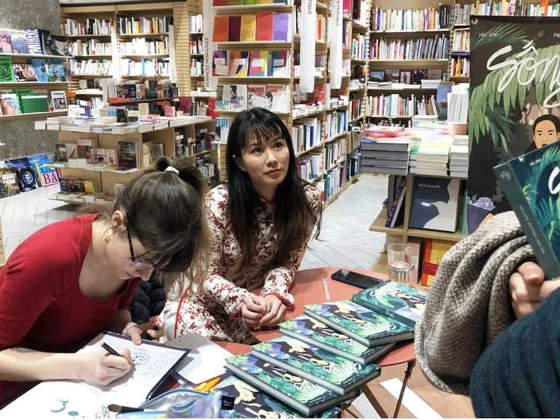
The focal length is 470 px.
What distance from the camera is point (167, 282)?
1520mm

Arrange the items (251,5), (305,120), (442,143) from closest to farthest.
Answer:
(442,143) < (251,5) < (305,120)

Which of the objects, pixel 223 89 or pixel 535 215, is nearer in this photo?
pixel 535 215

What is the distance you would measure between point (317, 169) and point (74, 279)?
426cm

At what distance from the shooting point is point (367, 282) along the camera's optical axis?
1.82 m

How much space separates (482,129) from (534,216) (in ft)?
5.16

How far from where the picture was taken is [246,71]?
451cm

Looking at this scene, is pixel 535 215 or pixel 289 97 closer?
pixel 535 215

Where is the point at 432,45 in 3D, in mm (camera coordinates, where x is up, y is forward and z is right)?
(2545, 7325, 2366)

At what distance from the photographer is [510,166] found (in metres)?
0.70

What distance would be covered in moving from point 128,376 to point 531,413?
962 millimetres

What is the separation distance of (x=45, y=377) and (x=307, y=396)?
26.4 inches

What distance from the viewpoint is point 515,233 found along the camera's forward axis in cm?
73

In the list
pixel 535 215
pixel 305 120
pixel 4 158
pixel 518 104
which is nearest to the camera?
pixel 535 215

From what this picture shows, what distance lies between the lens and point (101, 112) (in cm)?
543

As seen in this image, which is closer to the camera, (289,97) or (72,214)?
(289,97)

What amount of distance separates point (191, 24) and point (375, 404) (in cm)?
774

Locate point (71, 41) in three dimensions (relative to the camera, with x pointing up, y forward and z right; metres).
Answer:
(3.32, 9.29, -4.12)

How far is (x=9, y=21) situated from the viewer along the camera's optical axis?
23.3ft

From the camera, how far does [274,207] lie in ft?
6.63

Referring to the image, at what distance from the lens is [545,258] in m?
0.67

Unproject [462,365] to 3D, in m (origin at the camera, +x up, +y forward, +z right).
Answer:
(-0.26, 0.80, 0.31)

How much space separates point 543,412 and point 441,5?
7.77 m
